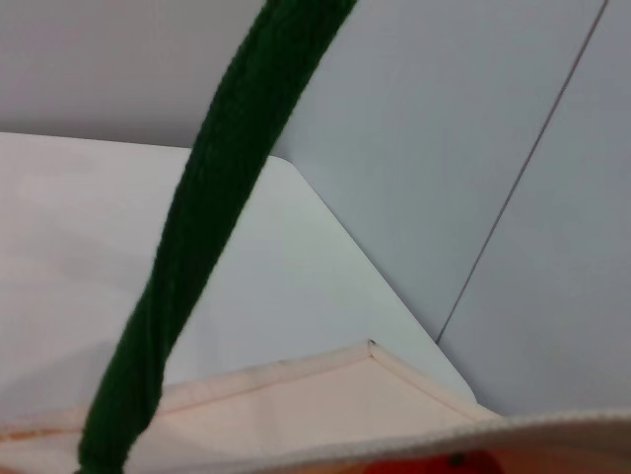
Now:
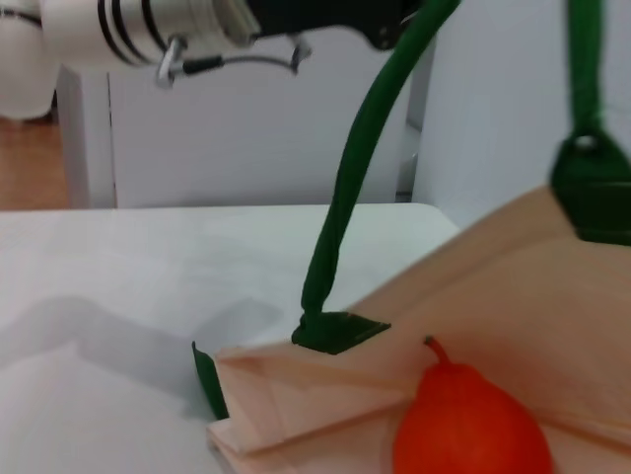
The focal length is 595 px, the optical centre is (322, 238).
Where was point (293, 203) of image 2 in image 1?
[119, 137]
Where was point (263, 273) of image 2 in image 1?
[64, 237]
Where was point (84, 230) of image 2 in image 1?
out of view
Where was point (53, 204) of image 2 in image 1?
out of view
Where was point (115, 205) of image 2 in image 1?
out of view
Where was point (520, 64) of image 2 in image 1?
[411, 14]
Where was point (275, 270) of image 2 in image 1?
[82, 234]
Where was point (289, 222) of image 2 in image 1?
[110, 165]
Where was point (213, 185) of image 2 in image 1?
[8, 101]
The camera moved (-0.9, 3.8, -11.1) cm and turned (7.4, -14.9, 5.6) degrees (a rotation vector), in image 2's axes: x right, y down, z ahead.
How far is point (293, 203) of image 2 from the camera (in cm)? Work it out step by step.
In image 1: (119, 137)
Lens distortion: small
With the camera's turn undone = (119, 137) rotated by (-7.4, 14.9, -5.6) degrees = (278, 230)
Parallax in y = 230 - 203 = 27 px
Pixels from centre = 230 - 238 = -8 px
Depth = (focal length · move down - pixels from centre · move ahead) / parallax = (595 · 3.8 - (-8) · (-11.1)) / 27 = (2261 - 88.8) / 27 = 2172.2 / 27 = 80.5 cm
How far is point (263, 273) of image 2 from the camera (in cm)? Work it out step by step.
In image 1: (64, 237)
Lens distortion: small
With the camera's turn undone = (64, 237) rotated by (-7.4, 14.9, -5.6) degrees = (236, 328)
Parallax in y = 328 - 273 = 55 px
Pixels from centre = 328 - 238 = 90 px
Depth = (focal length · move down - pixels from centre · move ahead) / parallax = (595 · 3.8 - 90 · (-11.1)) / 55 = (2261 - (-999)) / 55 = 3260 / 55 = 59.3 cm
